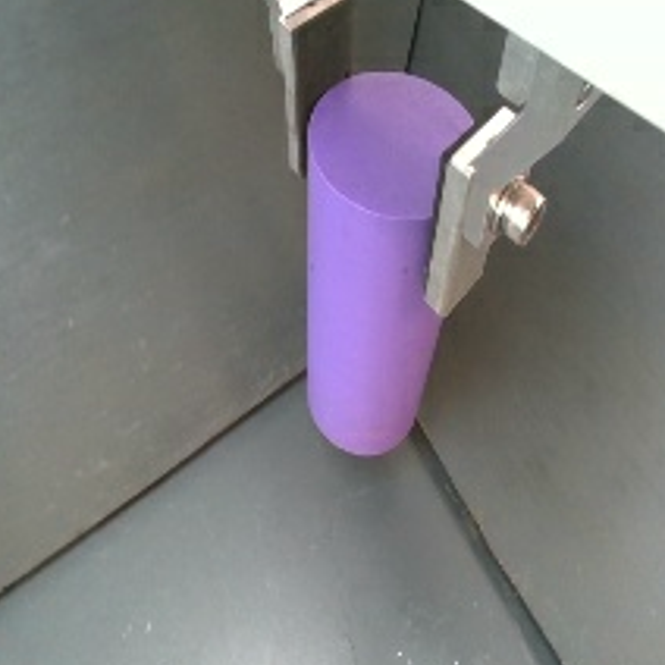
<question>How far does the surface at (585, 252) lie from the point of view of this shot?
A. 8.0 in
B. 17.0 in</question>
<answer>A. 8.0 in</answer>
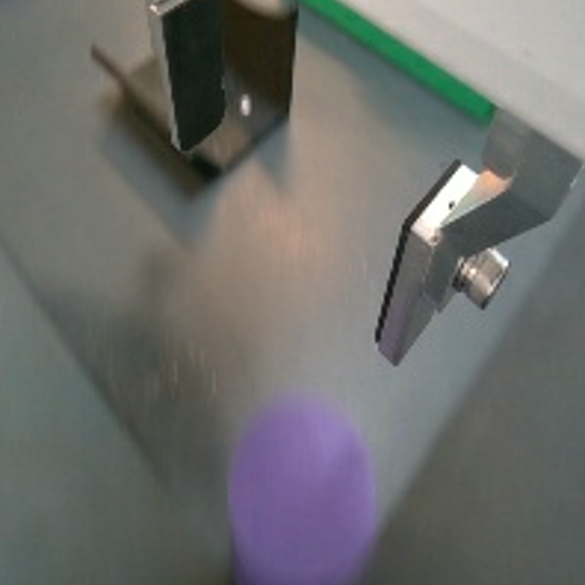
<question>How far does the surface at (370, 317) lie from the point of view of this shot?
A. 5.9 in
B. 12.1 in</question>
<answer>B. 12.1 in</answer>
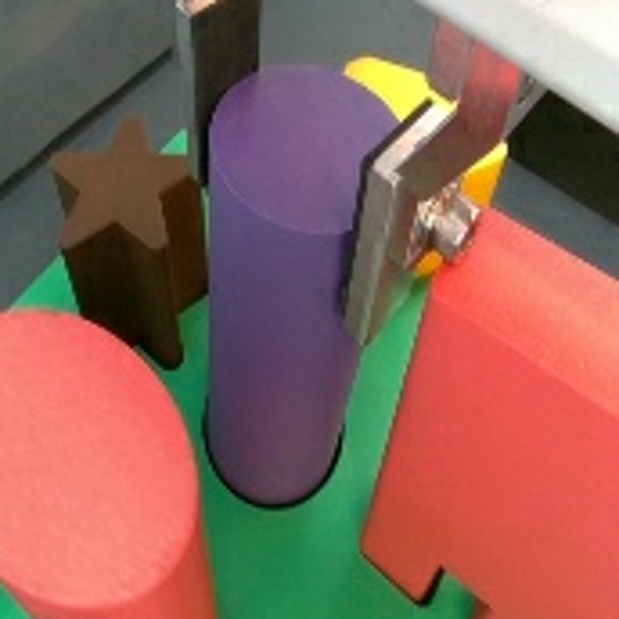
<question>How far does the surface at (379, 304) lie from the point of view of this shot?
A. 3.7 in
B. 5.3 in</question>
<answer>B. 5.3 in</answer>
